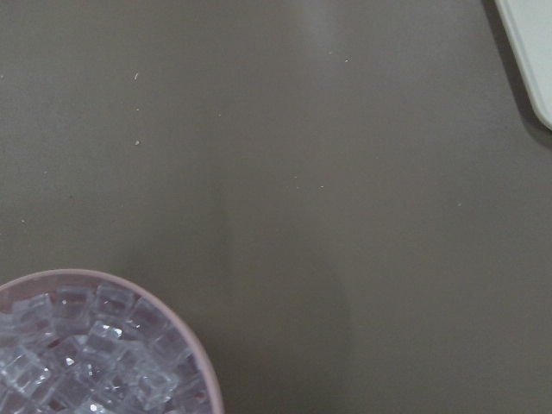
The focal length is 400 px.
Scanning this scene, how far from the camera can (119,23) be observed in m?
0.408

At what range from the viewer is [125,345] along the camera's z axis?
0.885ft

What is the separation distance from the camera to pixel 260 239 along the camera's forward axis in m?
0.337

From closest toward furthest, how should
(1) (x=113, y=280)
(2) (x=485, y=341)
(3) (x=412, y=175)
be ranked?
(1) (x=113, y=280)
(2) (x=485, y=341)
(3) (x=412, y=175)

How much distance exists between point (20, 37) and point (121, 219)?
238 millimetres

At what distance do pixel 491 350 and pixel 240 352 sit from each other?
0.622 ft

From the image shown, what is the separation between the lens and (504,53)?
357mm

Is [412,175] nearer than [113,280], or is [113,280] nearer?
[113,280]

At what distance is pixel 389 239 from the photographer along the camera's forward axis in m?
0.326

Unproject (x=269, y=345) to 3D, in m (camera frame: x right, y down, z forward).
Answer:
(-0.005, 0.107, 0.315)

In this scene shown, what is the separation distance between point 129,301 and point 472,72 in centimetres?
33.9

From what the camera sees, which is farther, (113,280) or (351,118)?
(351,118)

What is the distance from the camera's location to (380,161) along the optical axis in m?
0.343

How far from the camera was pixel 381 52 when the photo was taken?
1.211 feet

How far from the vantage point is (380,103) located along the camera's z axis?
35.6cm

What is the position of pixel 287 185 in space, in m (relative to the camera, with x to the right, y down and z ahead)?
(0.010, -0.020, 0.346)

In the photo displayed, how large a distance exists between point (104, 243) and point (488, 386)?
32.6 centimetres

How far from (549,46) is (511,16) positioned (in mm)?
43

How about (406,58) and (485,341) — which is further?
(406,58)

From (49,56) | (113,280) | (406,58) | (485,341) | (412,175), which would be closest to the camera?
(113,280)

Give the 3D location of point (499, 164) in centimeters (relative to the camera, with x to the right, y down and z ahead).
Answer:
(18.5, -3.7, 33.2)

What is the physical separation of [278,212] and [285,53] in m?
0.155

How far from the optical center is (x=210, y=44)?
0.390 m
